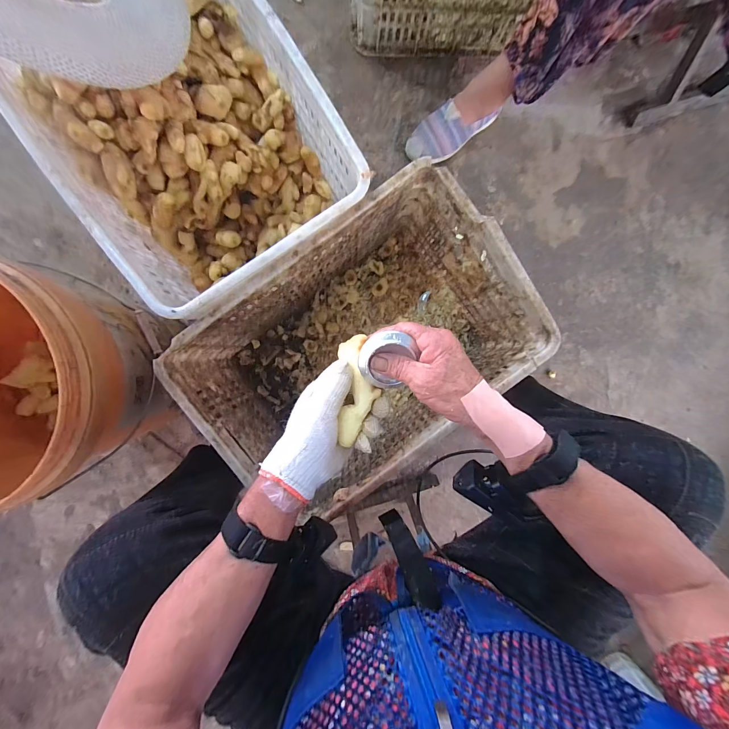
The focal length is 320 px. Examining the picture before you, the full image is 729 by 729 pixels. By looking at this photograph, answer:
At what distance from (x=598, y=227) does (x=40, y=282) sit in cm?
105.8

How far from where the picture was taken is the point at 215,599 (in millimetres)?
266

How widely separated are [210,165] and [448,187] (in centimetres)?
38.0

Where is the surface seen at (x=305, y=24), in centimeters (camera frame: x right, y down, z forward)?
(-13.3, -76.5, 71.3)

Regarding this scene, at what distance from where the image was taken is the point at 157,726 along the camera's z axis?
224mm

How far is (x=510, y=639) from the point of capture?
0.844ft

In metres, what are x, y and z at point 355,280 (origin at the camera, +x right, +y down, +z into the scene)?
(-0.021, -0.189, 0.707)

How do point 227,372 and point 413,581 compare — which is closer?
point 413,581

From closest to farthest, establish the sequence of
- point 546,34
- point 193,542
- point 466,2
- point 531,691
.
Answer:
point 531,691
point 193,542
point 546,34
point 466,2

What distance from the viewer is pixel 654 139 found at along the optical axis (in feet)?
2.523

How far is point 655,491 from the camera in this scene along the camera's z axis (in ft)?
0.949

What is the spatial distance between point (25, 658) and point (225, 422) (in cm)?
84.4

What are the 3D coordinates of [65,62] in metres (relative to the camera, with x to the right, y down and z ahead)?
(-0.343, -0.345, 0.362)

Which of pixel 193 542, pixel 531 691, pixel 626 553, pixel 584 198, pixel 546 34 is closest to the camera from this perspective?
pixel 531 691

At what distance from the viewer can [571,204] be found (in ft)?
2.507

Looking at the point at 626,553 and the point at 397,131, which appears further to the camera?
the point at 397,131

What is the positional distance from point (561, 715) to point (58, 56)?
2.481ft

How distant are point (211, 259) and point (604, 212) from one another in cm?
91.4

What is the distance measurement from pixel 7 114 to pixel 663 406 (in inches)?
54.34

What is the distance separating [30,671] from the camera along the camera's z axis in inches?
28.88

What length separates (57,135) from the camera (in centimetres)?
47.5

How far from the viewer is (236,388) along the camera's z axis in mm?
632

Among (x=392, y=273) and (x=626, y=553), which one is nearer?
(x=626, y=553)
